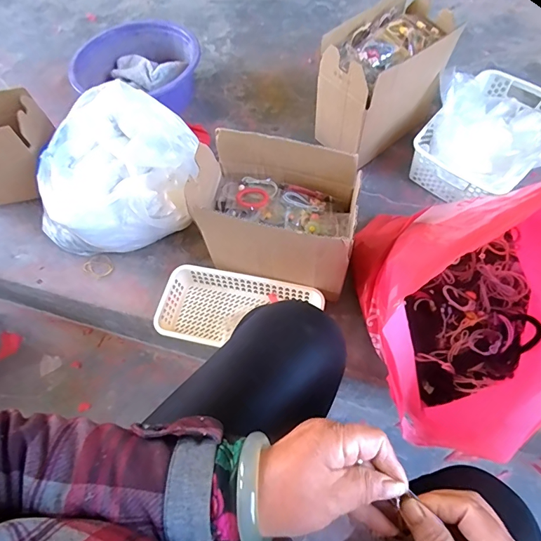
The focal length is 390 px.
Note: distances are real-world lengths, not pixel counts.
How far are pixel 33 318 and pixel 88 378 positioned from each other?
212mm

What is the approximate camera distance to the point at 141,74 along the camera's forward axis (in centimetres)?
88.8

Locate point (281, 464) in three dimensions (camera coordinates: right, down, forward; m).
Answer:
(0.007, 0.127, 0.260)

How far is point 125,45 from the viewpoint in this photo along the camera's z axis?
94.2 cm

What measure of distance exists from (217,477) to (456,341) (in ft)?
1.41

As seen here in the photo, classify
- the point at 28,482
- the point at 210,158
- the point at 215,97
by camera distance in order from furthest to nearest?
the point at 215,97 > the point at 210,158 > the point at 28,482

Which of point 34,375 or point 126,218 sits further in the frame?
point 34,375

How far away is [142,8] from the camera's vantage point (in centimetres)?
114.5

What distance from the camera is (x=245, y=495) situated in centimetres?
25.9

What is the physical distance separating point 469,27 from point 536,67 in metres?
0.20

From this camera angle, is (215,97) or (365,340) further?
(215,97)

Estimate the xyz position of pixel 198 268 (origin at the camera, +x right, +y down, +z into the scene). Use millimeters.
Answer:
(-125, -4, 685)

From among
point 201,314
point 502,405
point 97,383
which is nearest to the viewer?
point 502,405

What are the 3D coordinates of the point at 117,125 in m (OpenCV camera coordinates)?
(-0.286, -0.272, 0.731)

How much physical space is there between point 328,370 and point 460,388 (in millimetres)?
252

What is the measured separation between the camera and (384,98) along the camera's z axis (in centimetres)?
67.4

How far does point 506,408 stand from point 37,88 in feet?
4.25

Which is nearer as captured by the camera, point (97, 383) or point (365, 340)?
point (365, 340)

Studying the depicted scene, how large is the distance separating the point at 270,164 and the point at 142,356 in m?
0.52

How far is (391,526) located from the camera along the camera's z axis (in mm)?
280

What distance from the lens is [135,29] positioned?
939 millimetres

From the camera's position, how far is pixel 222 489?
10.21 inches

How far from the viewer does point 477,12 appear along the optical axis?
3.518 feet
